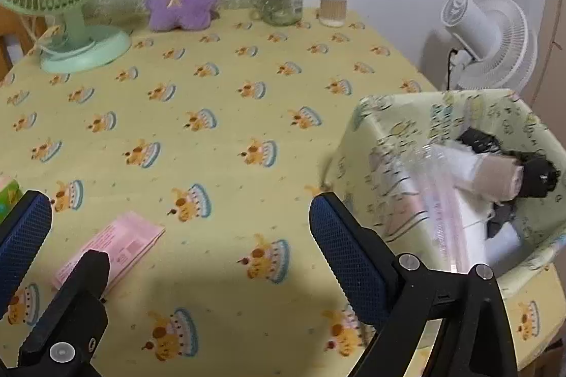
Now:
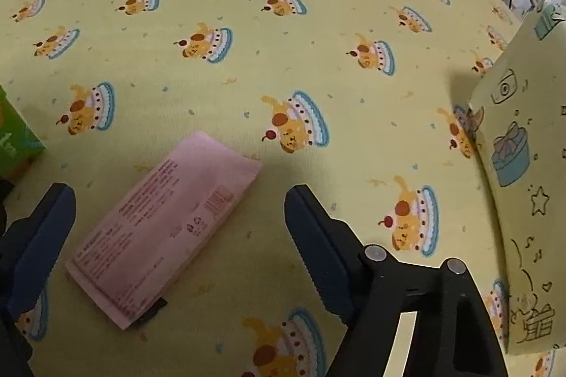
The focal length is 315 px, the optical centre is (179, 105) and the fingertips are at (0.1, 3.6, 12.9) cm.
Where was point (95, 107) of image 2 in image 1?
[71, 195]
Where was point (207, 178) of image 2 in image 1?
[130, 235]
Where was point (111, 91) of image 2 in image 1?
[81, 185]
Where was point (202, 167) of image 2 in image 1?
[128, 229]
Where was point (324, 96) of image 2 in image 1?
[214, 186]
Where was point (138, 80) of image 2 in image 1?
[98, 178]
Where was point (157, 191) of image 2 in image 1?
[103, 241]
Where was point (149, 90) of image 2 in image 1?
[104, 185]
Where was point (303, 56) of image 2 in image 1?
[205, 159]
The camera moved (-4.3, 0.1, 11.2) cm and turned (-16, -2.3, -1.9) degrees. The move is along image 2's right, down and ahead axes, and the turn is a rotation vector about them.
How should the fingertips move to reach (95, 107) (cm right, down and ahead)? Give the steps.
Same point in image 1: (71, 195)
Lens distortion: small
Without the rotation = (71, 195) rotated by (16, 2.3, 1.9) degrees = (87, 101)
Parallax in x = 87 - 95 = -8 px, too small to triangulate
Depth ≈ 18.1 cm
Right of the camera ≈ -5.0 cm
Down from the camera ≈ 0.1 cm
From the fingertips = (right, down, depth) - fingertips = (-5.0, 0.1, 18.1) - (0.1, 3.6, 12.9) = (-5.1, -3.5, 5.2) cm
If I closed now, would that point be between the fingertips? no
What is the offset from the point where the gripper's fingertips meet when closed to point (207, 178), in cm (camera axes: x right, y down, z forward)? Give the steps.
Same point in image 1: (130, 235)
Lens distortion: too large to triangulate
Depth ≈ 13.4 cm
Right of the camera = (x - centre x) * depth / focal length = (207 - 179) * 13.4 / 315 = 1.2 cm
Down from the camera = (y - centre y) * depth / focal length = (178 - 105) * 13.4 / 315 = 3.1 cm
From the fingertips = (right, down, depth) - fingertips = (1.2, 3.1, 13.4) - (0.1, 3.6, 12.9) = (1.1, -0.5, 0.5) cm
If I closed now, would that point be between the fingertips? maybe
